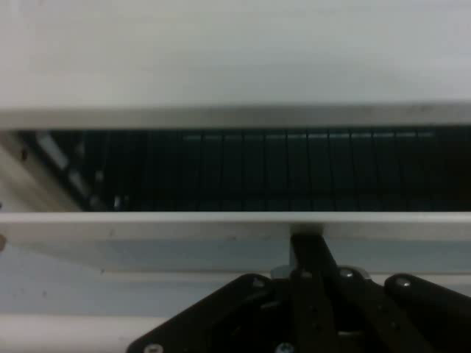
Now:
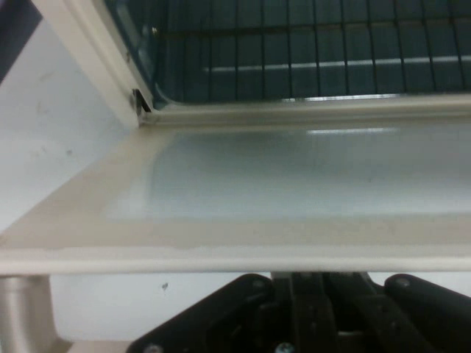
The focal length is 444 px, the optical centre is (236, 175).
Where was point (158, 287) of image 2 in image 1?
out of view
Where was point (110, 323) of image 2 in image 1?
out of view
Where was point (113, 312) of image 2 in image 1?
out of view
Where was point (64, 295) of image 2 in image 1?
out of view
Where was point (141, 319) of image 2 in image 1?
out of view
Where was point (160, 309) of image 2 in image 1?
out of view
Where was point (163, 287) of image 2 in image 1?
out of view
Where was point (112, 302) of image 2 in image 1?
out of view
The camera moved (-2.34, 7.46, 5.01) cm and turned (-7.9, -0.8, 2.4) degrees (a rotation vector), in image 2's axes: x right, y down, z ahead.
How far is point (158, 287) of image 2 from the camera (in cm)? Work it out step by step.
Same point in image 1: out of view, so can't triangulate
Depth ~ 36.8 cm
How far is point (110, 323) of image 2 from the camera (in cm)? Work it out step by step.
Same point in image 1: out of view, so can't triangulate
Depth ~ 36.4 cm
